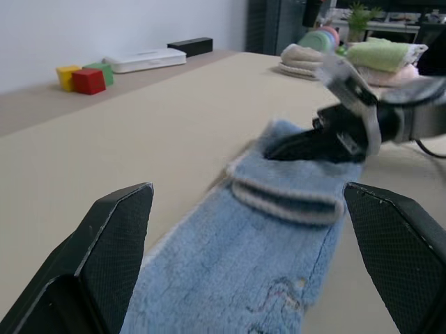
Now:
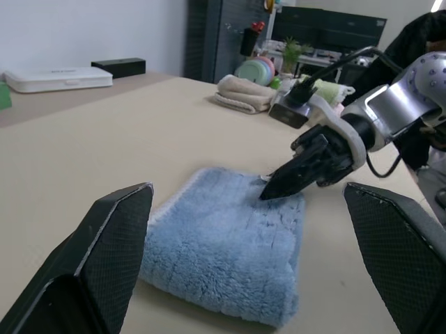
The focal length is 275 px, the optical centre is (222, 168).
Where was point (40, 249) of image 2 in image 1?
[159, 172]
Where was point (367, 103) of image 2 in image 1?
moved
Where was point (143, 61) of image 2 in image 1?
[211, 40]
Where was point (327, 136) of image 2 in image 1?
moved
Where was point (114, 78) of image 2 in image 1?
[187, 56]
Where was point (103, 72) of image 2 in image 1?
[178, 51]
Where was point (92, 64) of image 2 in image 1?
[168, 45]
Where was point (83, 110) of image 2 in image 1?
[167, 83]
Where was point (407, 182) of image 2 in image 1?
out of view
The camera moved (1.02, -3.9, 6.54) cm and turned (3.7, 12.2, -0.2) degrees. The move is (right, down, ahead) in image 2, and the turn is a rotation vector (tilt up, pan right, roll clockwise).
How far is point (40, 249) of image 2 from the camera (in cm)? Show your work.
In image 1: (159, 172)
Lens distortion: small
Without the rotation = (159, 172) rotated by (-3.7, -12.2, 0.2) degrees = (93, 191)
Shift in y = 191 - 249 = -58 px
Pixels from centre = 191 - 168 = 23 px
Depth = (focal length × move down - pixels from centre × move ahead) / shift = (275 × (-3.9) - 23 × 6.54) / (-58) = (-1072.5 - 150.42) / (-58) = -1222.92 / (-58) = 21.1 cm
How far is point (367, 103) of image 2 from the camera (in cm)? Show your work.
In image 1: it moved, so can't triangulate
Depth by eye ≈ 28.7 cm
